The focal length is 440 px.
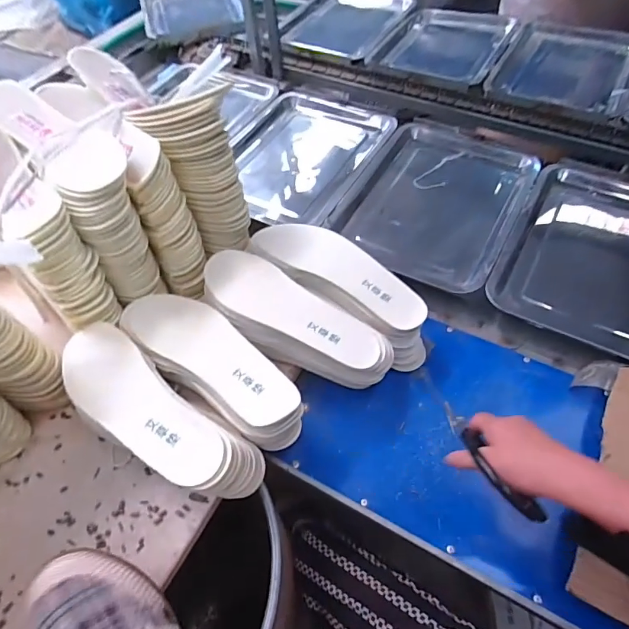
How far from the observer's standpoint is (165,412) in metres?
0.460

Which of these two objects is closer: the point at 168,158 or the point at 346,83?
the point at 168,158

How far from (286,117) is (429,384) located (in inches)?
25.45

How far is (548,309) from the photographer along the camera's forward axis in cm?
59.7

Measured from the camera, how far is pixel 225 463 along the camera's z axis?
1.389ft

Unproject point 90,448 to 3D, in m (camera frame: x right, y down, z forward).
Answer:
(-0.268, 0.163, 0.521)

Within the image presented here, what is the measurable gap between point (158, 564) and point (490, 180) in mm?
785

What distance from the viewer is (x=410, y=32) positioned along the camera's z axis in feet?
3.753

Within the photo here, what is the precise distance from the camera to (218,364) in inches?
19.88

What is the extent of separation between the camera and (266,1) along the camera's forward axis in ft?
3.315

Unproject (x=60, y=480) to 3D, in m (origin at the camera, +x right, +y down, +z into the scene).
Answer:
(-0.293, 0.194, 0.499)

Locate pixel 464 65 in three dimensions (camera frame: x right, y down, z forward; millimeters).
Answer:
(340, -550, 1030)

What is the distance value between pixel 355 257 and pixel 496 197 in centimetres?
33.7

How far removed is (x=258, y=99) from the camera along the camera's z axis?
97.8 centimetres

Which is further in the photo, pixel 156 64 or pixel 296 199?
pixel 156 64

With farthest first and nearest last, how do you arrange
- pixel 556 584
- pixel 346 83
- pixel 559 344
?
pixel 346 83 > pixel 559 344 > pixel 556 584

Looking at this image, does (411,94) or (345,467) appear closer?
(345,467)

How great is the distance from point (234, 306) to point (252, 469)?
0.660ft

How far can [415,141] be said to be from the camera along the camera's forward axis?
2.787 feet

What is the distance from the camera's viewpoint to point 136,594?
0.362 meters

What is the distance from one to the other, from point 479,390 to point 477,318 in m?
0.121

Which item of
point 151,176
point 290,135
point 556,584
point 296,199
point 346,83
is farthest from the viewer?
point 346,83

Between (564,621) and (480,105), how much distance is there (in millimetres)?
923
